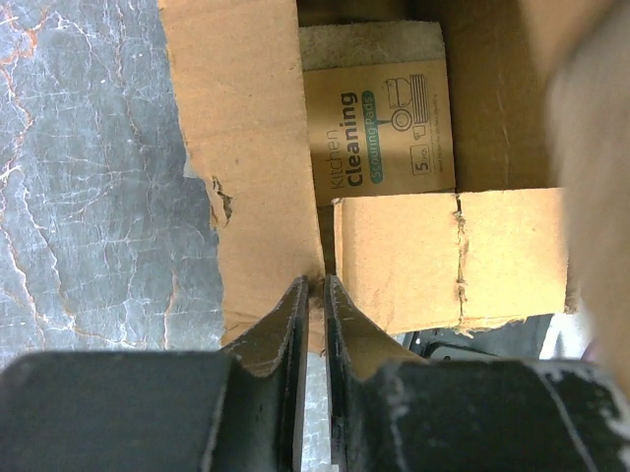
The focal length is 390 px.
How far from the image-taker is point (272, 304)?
161mm

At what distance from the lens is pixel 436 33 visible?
8.75 inches

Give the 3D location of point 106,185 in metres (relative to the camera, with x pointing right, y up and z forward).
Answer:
(-0.142, 0.035, 0.254)

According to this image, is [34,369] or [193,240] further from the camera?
[193,240]

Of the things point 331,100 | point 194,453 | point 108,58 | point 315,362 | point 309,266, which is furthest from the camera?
point 315,362

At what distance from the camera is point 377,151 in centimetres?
22.3

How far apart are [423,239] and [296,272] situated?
0.052 meters

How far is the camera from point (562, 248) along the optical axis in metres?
0.164

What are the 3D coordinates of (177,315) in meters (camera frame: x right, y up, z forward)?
(-0.102, -0.056, 0.275)

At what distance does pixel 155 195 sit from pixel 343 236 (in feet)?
0.550

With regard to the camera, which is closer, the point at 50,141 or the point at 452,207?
the point at 452,207

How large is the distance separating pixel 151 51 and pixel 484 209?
0.227 m

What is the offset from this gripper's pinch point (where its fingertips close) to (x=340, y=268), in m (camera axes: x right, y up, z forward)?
(0.009, 0.006, 0.001)

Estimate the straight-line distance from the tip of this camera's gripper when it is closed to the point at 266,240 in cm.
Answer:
2.7

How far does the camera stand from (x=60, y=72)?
24.0 cm

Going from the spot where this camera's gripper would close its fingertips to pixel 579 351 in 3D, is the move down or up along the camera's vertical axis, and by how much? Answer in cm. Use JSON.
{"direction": "down", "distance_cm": 8.3}

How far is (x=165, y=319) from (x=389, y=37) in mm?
234

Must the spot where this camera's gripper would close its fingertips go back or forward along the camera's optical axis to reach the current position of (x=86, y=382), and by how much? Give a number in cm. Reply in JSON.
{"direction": "back", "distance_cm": 11.6}

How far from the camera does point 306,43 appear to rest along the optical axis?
0.209 metres

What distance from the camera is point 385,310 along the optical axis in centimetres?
15.2

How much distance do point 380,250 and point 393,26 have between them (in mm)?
143

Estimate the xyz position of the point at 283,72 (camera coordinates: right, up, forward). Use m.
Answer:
(-0.014, 0.060, 0.140)

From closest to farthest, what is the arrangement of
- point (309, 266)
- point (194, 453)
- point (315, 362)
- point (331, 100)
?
point (194, 453)
point (309, 266)
point (331, 100)
point (315, 362)

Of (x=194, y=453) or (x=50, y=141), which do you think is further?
(x=50, y=141)

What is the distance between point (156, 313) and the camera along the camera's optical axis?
0.891 feet

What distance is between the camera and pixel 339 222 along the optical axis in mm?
148

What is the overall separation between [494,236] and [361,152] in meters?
0.093
